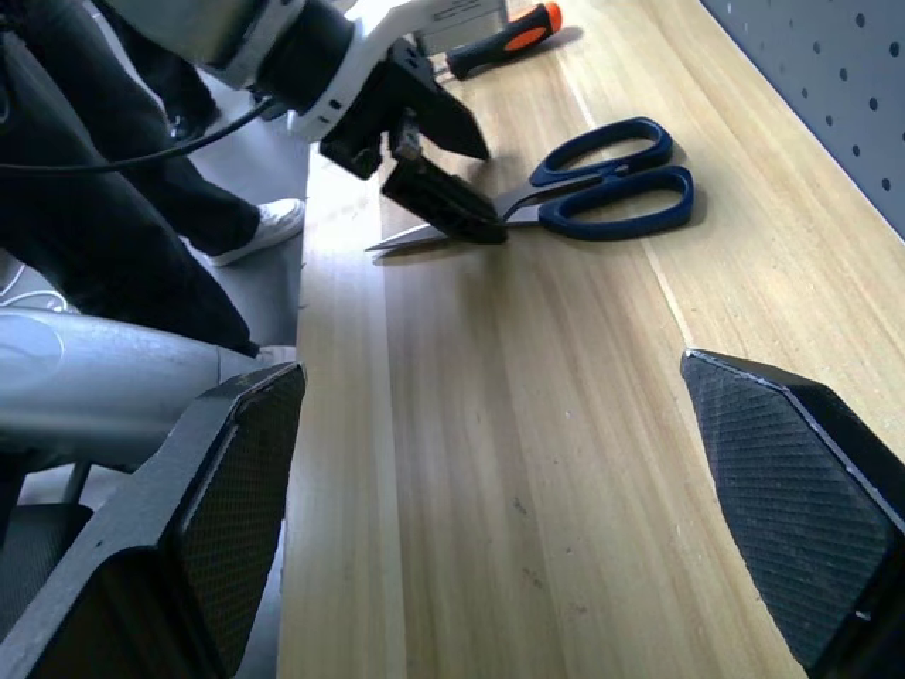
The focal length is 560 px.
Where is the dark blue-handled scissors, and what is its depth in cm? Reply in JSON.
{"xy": [598, 184], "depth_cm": 30.2}
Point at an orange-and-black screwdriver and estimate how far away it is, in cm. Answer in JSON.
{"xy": [539, 21], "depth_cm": 38.4}
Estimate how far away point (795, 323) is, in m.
0.227
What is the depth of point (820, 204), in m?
0.255
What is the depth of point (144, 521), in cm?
5.9
